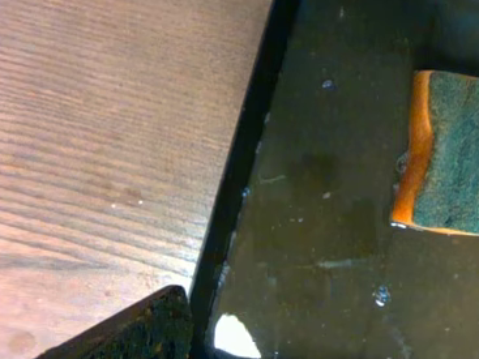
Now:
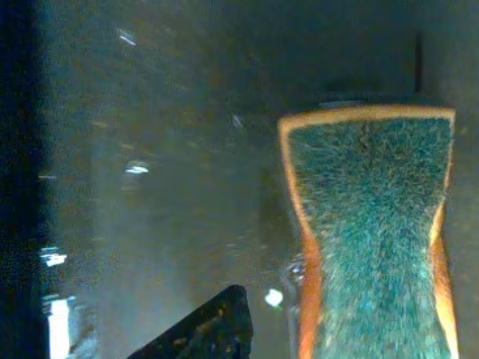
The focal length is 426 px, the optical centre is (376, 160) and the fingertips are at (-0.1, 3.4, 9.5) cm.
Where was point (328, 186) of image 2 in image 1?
[447, 103]
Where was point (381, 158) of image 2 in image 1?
[473, 99]
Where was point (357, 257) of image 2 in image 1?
[452, 147]
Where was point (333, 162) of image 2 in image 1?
[452, 92]
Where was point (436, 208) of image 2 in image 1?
out of view
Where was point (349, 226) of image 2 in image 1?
[452, 128]
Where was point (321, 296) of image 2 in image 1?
[430, 162]
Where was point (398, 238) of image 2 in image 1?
[475, 142]
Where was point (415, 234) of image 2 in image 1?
out of view
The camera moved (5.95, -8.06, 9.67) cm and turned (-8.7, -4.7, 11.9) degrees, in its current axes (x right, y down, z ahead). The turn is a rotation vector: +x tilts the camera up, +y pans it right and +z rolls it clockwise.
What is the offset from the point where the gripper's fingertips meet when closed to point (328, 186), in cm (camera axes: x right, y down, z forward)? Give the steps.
In image 1: (447, 103)
Lens distortion: small
With the camera's turn undone = (447, 103) rotated by (8.7, 4.7, -11.9) degrees = (465, 16)
Disparity in y = 16 - 186 = -170 px
Pixels from centre = 16 - 160 = -144 px
Depth = (focal length * move down - pixels from centre * move ahead) / disparity = (426 * (-8.06) - (-144) * 9.67) / (-170) = (-3433.56 - (-1392.48)) / (-170) = -2041.08 / (-170) = 12.0 cm
Right of the camera = (x - centre x) * depth / focal length = (328 - 376) * 12.0 / 426 = -1.4 cm
Down from the camera = (y - centre y) * depth / focal length = (186 - 160) * 12.0 / 426 = 0.7 cm
From the fingertips = (right, down, depth) - fingertips = (-1.4, 0.7, 12.0) - (-0.1, 3.4, 9.5) = (-1.3, -2.7, 2.5) cm
Is that point where the fingertips would close? no
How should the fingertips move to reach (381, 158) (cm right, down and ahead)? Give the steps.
In image 1: (473, 99)
Lens distortion: small
With the camera's turn undone = (473, 99) rotated by (8.7, 4.7, -11.9) degrees = (492, 5)
Disparity in y = 5 - 158 = -153 px
Pixels from centre = 5 - 160 = -155 px
Depth = (focal length * move down - pixels from centre * move ahead) / disparity = (426 * (-8.06) - (-155) * 9.67) / (-153) = (-3433.56 - (-1498.85)) / (-153) = -1934.71 / (-153) = 12.6 cm
Right of the camera = (x - centre x) * depth / focal length = (381 - 376) * 12.6 / 426 = 0.1 cm
Down from the camera = (y - centre y) * depth / focal length = (158 - 160) * 12.6 / 426 = -0.1 cm
From the fingertips = (right, down, depth) - fingertips = (0.1, -0.1, 12.6) - (-0.1, 3.4, 9.5) = (0.2, -3.5, 3.1) cm
Is that point where the fingertips would close? no
